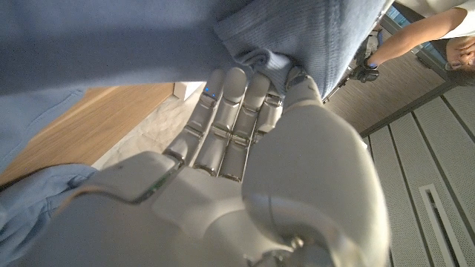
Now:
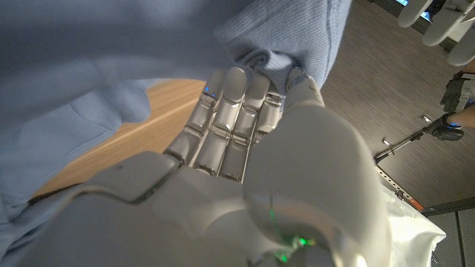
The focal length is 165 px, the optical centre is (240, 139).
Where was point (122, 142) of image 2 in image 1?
[87, 112]
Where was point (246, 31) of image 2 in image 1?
moved
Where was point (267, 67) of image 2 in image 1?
moved
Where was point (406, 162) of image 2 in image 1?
[337, 105]
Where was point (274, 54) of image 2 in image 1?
moved
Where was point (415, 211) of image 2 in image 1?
hidden
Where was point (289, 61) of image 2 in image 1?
moved
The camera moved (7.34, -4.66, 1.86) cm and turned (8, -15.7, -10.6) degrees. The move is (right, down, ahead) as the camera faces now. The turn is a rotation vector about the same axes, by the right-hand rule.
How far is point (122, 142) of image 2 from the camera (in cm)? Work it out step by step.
Same point in image 1: (87, 112)
Lens distortion: small
Without the rotation = (87, 112) rotated by (-8, 15.7, 10.6) degrees = (161, 119)
Shift in x = 161 - 122 = 39 px
Pixels from centre = 161 - 240 = -79 px
Depth = (focal length * move right - pixels from centre * move ahead) / shift = (165 * 7.34 - (-79) * 1.86) / 39 = (1211.1 - (-146.94)) / 39 = 1358.04 / 39 = 34.8 cm
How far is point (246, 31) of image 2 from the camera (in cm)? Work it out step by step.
Same point in image 1: it moved, so can't triangulate
Depth by eye ≈ 10.8 cm
